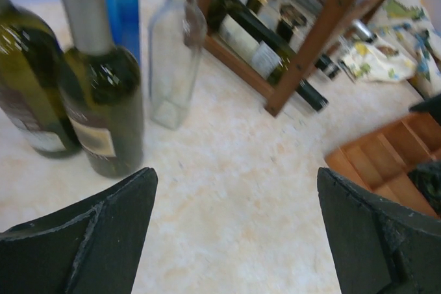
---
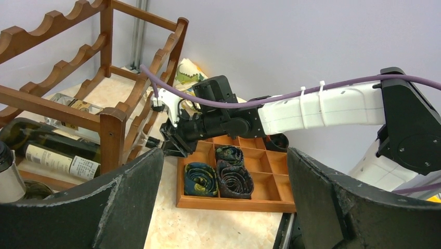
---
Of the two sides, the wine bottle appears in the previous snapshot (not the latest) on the left.
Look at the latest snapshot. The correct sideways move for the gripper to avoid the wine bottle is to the right.
